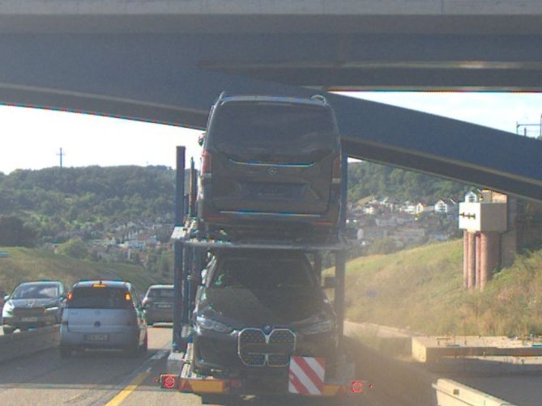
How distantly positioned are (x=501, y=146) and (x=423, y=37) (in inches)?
112

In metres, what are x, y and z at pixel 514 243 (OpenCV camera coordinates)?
(11.08, 1.74, 59.87)

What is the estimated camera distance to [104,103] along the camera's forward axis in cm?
3371

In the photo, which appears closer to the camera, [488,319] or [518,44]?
[518,44]

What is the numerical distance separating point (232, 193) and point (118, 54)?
13.1 m

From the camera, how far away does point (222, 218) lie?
16182mm

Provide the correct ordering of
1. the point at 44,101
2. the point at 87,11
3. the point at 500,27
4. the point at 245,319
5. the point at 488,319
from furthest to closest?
the point at 488,319, the point at 44,101, the point at 500,27, the point at 87,11, the point at 245,319

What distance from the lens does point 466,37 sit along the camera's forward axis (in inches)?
1135

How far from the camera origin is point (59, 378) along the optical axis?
2095 centimetres

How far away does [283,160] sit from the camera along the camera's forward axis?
53.1ft

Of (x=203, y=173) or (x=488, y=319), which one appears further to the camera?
(x=488, y=319)

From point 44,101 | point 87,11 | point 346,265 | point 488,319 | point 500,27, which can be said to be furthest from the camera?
point 488,319

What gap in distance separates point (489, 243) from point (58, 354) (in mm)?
34793

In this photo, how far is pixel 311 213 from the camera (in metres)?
16.2

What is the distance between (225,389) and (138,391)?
3549 millimetres

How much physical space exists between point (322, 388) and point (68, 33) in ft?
49.0

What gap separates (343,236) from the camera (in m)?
17.2

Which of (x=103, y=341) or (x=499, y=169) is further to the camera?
(x=499, y=169)

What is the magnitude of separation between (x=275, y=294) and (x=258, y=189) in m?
1.26

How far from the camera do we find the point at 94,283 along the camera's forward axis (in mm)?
27252

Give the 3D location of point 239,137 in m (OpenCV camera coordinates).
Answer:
(-0.40, -0.77, 16.25)

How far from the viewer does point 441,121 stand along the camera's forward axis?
28.8 meters

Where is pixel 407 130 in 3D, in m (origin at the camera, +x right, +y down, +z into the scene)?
(2.97, -1.51, 28.80)
